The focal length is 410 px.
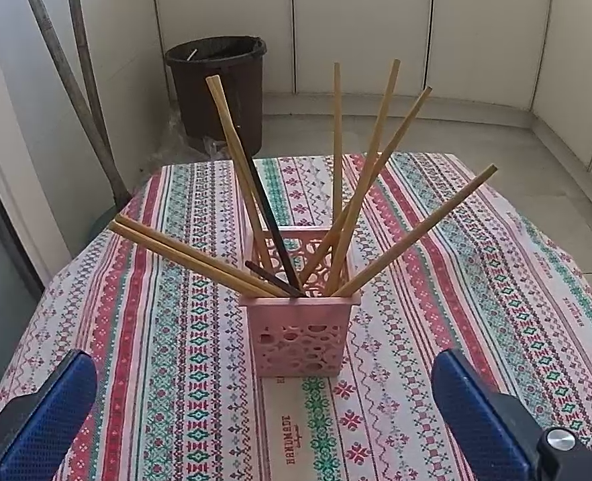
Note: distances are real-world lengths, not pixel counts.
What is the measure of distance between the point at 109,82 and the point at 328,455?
0.86 metres

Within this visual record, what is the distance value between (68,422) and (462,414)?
95 mm

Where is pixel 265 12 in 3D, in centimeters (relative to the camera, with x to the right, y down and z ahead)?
(-7.7, -64.6, 104.7)

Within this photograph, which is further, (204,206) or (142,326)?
(204,206)

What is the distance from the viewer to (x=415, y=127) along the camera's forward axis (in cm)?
124.4

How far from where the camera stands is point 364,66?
3.790ft

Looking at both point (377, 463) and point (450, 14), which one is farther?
point (450, 14)

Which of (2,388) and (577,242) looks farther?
(577,242)

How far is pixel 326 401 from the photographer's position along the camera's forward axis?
1.017 ft

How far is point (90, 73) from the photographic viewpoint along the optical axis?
1.896 feet

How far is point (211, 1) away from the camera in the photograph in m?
1.02

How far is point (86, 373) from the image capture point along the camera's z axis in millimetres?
95

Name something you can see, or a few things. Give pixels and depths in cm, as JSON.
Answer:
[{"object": "cloth-covered counter", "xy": [186, 406], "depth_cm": 30.3}, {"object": "chopsticks", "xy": [337, 178], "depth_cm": 29.9}, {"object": "pink holder", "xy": [301, 332], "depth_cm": 28.2}]

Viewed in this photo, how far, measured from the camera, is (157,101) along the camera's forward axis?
110.3cm

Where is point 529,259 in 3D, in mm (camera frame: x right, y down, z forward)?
(270, 22, 424)

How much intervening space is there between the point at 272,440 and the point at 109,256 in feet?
0.96

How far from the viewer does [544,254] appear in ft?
1.42

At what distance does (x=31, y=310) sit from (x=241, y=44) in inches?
35.80
